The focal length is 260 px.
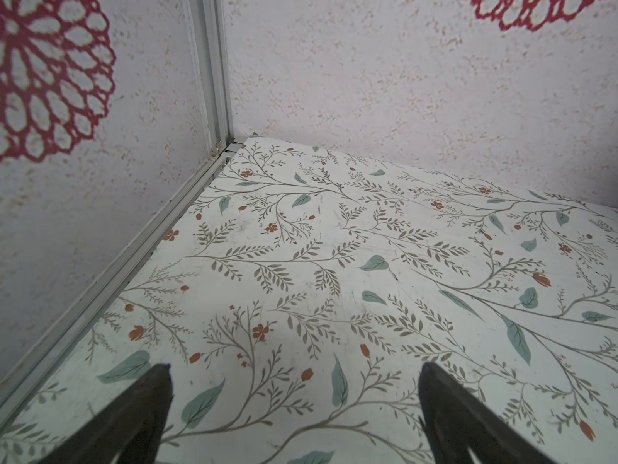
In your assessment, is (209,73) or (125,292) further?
(209,73)

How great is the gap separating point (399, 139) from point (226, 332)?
374mm

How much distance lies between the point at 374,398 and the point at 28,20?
35.9 centimetres

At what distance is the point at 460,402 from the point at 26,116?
1.021 feet

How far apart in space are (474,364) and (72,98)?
0.402 metres

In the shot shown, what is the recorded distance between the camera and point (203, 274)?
23.6 cm

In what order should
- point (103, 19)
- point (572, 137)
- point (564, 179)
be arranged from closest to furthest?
point (103, 19)
point (572, 137)
point (564, 179)

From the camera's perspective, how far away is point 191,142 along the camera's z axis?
39.0 cm

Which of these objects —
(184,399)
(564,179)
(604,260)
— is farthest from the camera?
(564,179)

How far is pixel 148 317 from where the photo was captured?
0.667 feet

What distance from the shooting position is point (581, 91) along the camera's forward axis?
13.45 inches

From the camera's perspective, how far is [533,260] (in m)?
0.299

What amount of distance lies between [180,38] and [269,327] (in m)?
0.368

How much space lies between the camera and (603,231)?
0.343 metres

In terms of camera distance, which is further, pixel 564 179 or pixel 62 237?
pixel 564 179

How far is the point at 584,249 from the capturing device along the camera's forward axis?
1.040 ft

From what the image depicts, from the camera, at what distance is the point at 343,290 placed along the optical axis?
240 millimetres

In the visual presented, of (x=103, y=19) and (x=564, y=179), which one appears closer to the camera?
(x=103, y=19)

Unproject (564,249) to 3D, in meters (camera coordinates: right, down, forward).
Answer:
(0.301, 0.020, 0.315)

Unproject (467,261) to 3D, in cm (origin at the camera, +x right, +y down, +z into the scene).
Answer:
(17.1, 3.1, 28.7)

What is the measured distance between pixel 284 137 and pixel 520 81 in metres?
0.345

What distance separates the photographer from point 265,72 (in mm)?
405

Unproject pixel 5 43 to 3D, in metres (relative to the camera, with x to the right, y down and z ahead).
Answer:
(-0.212, -0.124, 0.172)
